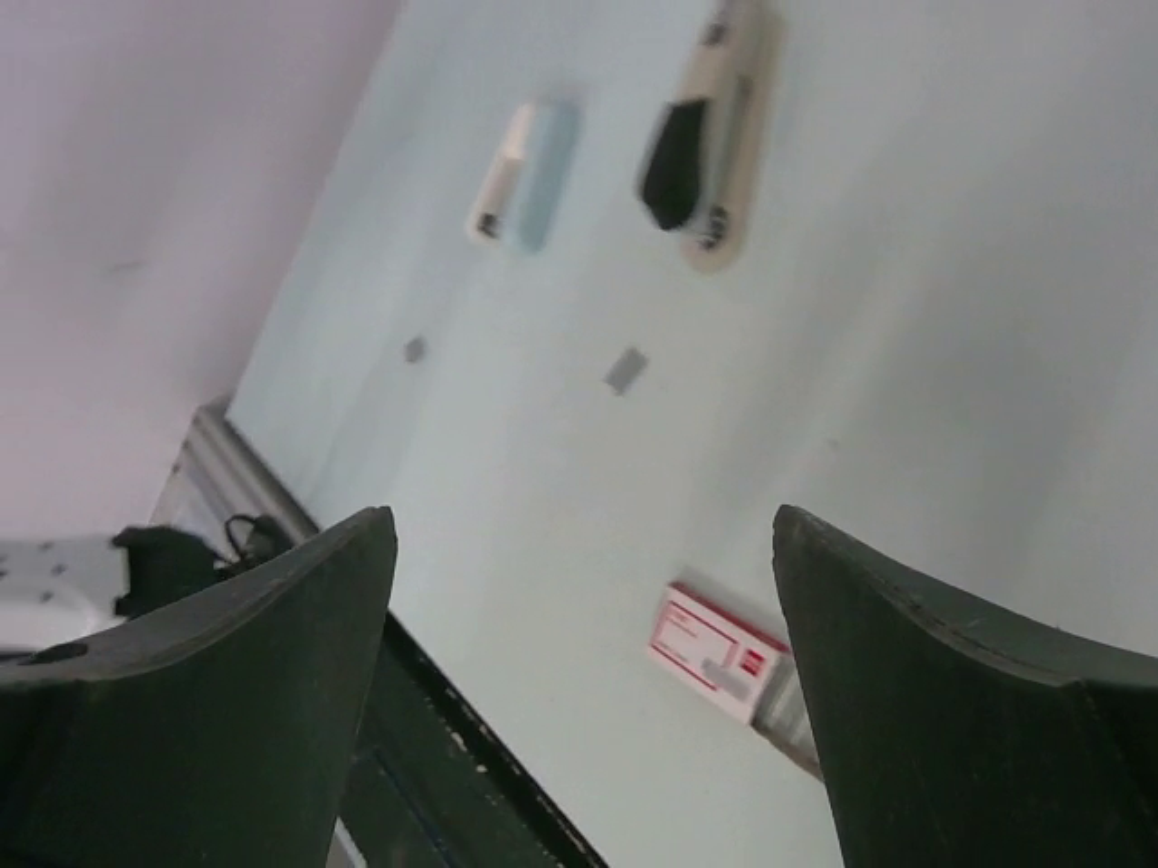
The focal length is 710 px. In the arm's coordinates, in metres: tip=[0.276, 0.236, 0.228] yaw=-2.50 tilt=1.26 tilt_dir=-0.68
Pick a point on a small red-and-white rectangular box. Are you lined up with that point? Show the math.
Small red-and-white rectangular box: at (721, 655)
Going straight down, the gripper lands at: (879, 583)
Gap right in the image ≈ -0.074 m
Gap up in the image ≈ -0.031 m
Image right, in the arm's axes = (cos(yaw), sin(yaw)) = (cos(-2.50), sin(-2.50)) = (-0.801, -0.598)
Image up, in the arm's axes = (-sin(yaw), cos(yaw)) = (0.598, -0.801)
Move = gap right · image right + gap up · image up = -0.074 · (-0.801, -0.598) + (-0.031) · (0.598, -0.801) = (0.041, 0.069) m
Goal = tip + move = (0.276, 0.236) + (0.041, 0.069) = (0.317, 0.305) m
Distance to move = √(0.041² + 0.069²) = 0.080 m
Lined up (within 0.02 m)? 0.080 ≥ 0.02, so no
